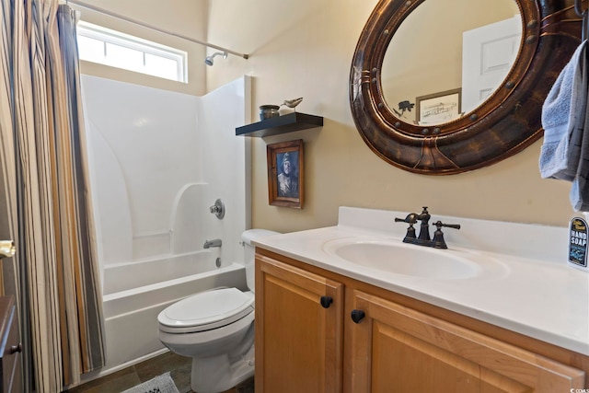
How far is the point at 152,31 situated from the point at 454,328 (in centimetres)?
318

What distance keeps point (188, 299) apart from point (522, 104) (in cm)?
174

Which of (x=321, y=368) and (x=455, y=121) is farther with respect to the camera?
(x=455, y=121)

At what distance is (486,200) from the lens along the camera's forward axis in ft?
3.46

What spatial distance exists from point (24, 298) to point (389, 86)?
1937 millimetres

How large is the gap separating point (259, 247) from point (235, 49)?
1.88 metres

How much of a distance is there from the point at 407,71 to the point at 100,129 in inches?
93.1

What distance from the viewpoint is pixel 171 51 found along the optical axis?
280 centimetres

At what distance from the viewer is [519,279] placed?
744 mm

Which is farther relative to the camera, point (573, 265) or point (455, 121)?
point (455, 121)

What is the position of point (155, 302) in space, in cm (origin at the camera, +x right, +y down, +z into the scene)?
(-88, 67, 184)

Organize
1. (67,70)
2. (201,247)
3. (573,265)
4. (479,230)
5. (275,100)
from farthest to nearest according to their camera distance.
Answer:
(201,247), (275,100), (67,70), (479,230), (573,265)

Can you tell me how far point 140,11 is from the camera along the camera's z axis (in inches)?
99.9

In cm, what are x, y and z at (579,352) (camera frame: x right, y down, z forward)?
(46, 25, 47)

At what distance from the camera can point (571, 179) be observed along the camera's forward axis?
65 centimetres

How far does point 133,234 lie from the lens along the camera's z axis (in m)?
2.53

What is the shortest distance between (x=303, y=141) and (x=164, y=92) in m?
1.67

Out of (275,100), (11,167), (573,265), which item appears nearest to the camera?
(573,265)

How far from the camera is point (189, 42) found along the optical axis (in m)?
2.86

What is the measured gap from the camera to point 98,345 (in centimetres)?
159

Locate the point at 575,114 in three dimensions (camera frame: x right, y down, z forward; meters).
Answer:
(0.59, -0.17, 0.61)

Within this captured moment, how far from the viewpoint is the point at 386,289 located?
0.75 metres

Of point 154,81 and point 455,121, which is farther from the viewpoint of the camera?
point 154,81
